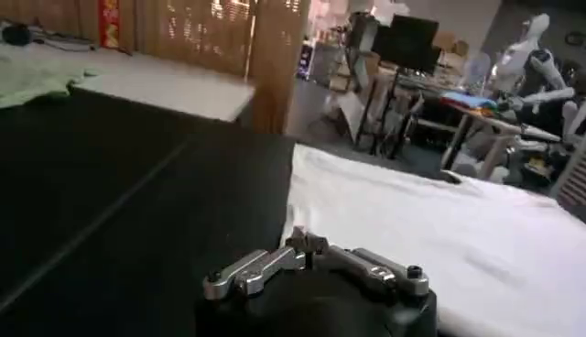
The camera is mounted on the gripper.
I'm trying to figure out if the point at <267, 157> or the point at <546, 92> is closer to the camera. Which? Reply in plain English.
Pretty sure it's the point at <267, 157>.
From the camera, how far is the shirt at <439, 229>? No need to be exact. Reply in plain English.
It's 45 cm away.
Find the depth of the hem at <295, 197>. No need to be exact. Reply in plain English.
Approximately 45 cm.
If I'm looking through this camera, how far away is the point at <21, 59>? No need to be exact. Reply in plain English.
The point at <21, 59> sits about 75 cm away.
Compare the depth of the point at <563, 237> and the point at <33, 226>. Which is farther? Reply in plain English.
The point at <563, 237>, I'd say.
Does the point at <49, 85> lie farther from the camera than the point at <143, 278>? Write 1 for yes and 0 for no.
1
